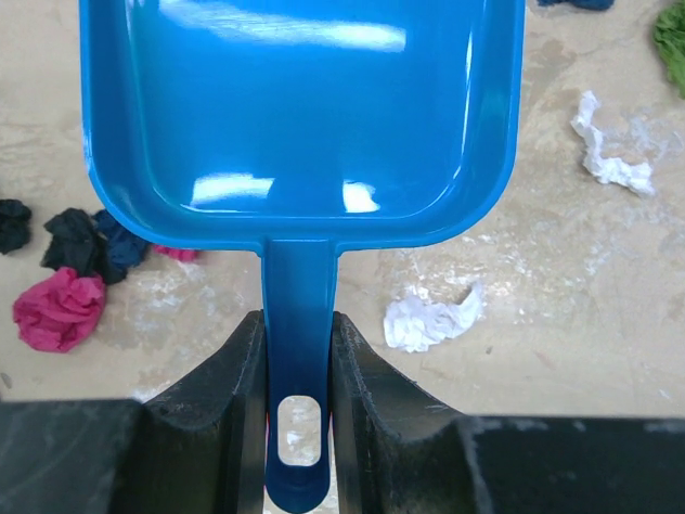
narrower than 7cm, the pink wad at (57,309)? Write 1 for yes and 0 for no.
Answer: 1
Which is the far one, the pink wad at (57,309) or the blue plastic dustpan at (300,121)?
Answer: the pink wad
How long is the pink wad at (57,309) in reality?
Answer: about 7.2cm
